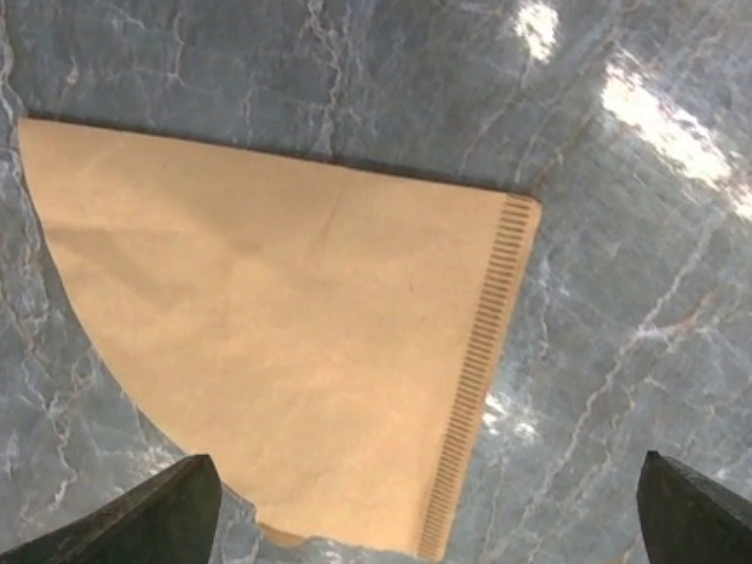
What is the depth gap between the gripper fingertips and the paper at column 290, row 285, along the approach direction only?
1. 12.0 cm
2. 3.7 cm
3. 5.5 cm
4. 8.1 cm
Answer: 3
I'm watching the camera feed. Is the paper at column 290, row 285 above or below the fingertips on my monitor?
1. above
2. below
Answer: 1
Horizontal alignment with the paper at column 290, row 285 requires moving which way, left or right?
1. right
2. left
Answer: 2
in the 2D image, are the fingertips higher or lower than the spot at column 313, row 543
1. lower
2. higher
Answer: 2
